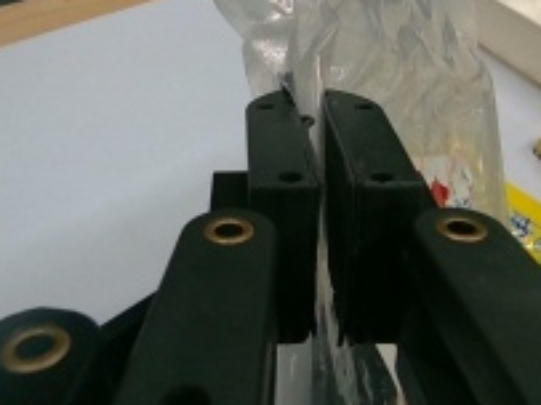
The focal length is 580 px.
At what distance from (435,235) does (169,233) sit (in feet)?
0.858

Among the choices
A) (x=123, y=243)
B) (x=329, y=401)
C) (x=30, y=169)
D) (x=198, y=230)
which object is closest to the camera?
(x=198, y=230)

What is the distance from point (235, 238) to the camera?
76mm

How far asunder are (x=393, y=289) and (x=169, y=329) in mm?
40

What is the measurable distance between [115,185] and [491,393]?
305 mm

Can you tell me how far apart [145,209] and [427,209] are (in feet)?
0.876

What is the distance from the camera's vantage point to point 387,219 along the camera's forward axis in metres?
0.085

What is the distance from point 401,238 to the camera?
86 millimetres

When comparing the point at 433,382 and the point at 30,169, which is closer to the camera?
the point at 433,382

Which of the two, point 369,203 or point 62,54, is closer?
point 369,203

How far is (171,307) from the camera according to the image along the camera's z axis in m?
0.064

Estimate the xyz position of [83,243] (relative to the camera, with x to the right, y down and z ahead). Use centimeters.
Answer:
(-10.0, 2.2, 31.2)

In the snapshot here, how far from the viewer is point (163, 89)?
402 millimetres

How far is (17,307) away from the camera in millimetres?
283

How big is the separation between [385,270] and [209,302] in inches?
1.31

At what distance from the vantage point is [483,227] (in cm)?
7.8

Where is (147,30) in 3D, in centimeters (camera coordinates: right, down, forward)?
(-9.5, -13.4, 44.2)

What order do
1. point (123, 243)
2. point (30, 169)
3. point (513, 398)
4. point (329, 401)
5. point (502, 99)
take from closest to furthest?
point (513, 398), point (329, 401), point (123, 243), point (30, 169), point (502, 99)

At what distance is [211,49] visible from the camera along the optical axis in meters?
0.438

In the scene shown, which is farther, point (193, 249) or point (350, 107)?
point (350, 107)

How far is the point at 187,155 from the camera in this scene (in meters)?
0.365

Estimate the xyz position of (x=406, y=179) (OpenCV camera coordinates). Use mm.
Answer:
(20, -3, 85)

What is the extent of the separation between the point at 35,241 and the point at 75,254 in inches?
0.91
